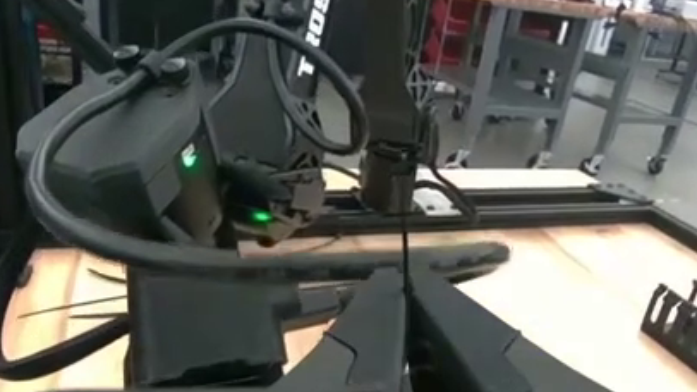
* **the spot at (102, 141) depth estimate:** 19.7 cm
* **the spot at (395, 11)–the spot at (31, 91) distance:** 30.1 cm
* **the spot at (454, 355) depth (from camera):** 7.1 cm
* **straight-line distance the spot at (454, 355) to the spot at (102, 141):** 16.7 cm
* **the spot at (665, 121) or the spot at (12, 110) farther away:** The spot at (665, 121)
